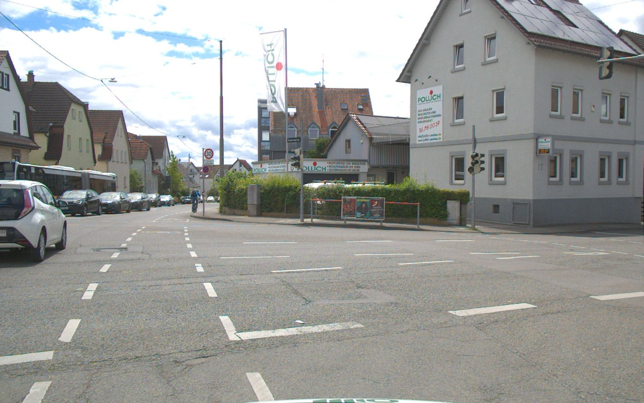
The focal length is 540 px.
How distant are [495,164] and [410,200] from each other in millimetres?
6399

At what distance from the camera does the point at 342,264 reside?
34.6 ft

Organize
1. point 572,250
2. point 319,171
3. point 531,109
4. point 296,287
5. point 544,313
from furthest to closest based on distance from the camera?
point 319,171 → point 531,109 → point 572,250 → point 296,287 → point 544,313

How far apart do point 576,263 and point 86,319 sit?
10.4 metres

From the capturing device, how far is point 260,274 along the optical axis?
29.9 ft

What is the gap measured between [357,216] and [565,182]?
37.0 feet

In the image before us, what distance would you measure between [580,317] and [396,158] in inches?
1243

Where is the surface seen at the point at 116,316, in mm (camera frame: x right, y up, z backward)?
(-2378, -1268, -6103)

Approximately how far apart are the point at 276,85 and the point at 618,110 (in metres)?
19.8

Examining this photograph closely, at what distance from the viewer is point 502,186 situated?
27.4 metres

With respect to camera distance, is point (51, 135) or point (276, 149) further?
point (276, 149)

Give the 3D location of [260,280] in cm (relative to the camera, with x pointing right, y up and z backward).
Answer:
(-106, -124, -858)

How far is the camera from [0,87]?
3835 cm

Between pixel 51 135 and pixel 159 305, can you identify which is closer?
pixel 159 305

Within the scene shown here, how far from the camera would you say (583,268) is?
38.0 feet

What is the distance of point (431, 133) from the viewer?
31.8m

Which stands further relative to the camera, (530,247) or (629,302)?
(530,247)

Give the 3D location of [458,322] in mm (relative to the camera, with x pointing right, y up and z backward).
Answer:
(1617, -1464, -6705)

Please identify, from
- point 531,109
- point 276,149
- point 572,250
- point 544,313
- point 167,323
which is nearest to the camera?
point 167,323

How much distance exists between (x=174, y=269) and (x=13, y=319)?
3.56 meters

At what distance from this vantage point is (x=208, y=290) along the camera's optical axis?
7.54m

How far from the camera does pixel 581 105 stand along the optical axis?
2763cm

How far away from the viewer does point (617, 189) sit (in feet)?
96.2
